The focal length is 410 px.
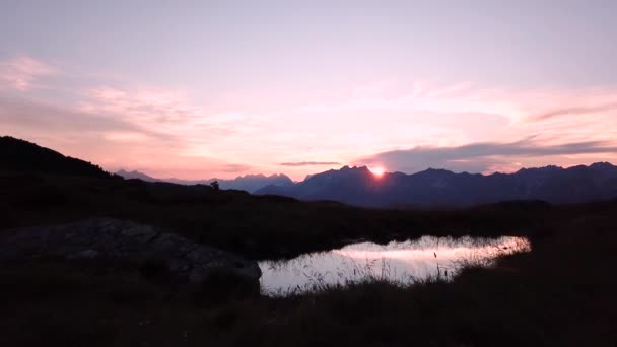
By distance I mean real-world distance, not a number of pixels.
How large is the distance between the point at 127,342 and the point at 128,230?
12582 millimetres

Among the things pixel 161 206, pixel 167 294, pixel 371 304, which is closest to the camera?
pixel 371 304

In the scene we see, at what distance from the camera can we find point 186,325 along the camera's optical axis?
8945 millimetres

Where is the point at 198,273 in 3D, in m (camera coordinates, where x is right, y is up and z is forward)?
(-4.22, -3.83, 15.55)

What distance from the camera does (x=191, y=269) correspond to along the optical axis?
1611 cm

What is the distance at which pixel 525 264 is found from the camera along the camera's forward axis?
15.2 metres

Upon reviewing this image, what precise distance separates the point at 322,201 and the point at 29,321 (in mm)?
58665

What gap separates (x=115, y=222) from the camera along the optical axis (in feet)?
65.7

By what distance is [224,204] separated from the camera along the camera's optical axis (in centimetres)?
4144

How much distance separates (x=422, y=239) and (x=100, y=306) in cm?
2506

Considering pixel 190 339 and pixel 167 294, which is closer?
pixel 190 339

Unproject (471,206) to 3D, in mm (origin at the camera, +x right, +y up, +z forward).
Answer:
(21785, -4411, 54250)

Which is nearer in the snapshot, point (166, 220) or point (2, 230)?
point (2, 230)

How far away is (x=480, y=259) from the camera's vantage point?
65.2ft

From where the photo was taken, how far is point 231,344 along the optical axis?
7.42 m

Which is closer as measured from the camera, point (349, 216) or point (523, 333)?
point (523, 333)

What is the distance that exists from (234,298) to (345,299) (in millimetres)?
4091

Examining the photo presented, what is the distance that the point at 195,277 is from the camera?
15289mm

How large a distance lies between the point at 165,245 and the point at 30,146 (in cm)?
6410

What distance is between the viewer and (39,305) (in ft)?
33.2

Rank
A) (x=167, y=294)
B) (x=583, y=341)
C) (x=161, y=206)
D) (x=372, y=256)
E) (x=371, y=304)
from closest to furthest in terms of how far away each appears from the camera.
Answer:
(x=583, y=341), (x=371, y=304), (x=167, y=294), (x=372, y=256), (x=161, y=206)

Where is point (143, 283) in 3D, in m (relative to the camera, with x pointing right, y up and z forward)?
(-5.44, -3.64, 13.39)

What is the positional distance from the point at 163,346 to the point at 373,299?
4448 mm
